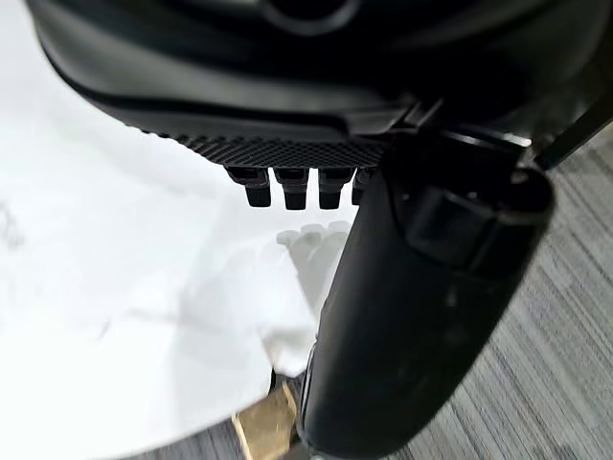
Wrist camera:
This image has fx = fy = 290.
Q1. is the point at <152, 321> closer than 400 mm to the camera
A: No B: Yes
A1. B: Yes

Q2. is the point at <102, 387> closer than 100 mm to the camera
A: Yes B: No
A2. B: No

Q3. is the point at <25, 102> closer than 200 mm to the camera
A: No B: Yes
A3. A: No

